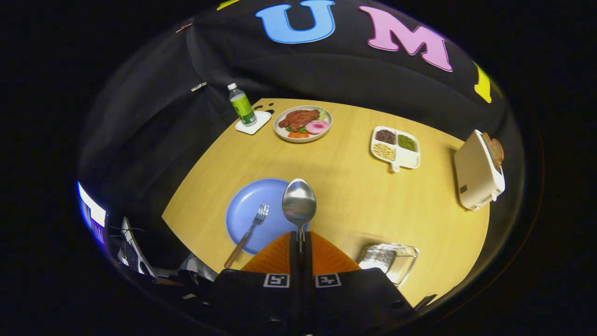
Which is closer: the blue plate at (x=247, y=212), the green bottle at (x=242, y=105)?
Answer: The blue plate.
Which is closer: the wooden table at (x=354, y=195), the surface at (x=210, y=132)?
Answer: The wooden table at (x=354, y=195).
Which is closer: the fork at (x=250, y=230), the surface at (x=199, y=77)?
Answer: The fork at (x=250, y=230).
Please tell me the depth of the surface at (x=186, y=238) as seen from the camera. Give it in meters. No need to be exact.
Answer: 0.33 m.
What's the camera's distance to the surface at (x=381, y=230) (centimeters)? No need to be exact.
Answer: 28 cm.
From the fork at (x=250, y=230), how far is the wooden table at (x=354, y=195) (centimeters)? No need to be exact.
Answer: 26 cm.
